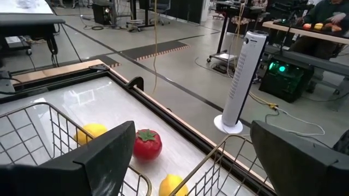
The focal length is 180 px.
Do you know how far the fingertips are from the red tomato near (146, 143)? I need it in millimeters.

273 mm

